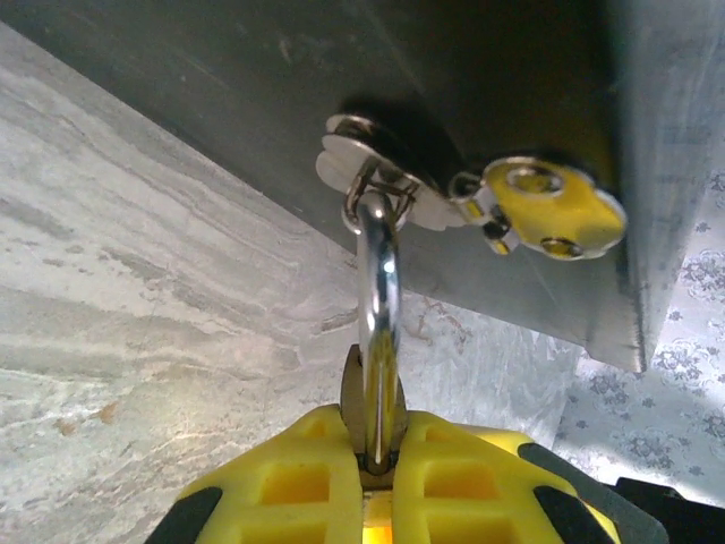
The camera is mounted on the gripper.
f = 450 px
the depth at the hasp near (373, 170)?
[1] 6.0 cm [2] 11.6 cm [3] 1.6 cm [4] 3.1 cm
1
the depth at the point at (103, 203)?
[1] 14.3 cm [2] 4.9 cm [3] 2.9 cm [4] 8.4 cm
4
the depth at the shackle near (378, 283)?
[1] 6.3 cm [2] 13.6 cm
1
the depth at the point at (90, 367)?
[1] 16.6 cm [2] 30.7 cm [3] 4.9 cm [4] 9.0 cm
4
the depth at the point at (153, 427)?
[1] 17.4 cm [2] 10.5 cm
2
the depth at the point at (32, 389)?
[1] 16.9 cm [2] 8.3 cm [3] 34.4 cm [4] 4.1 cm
2
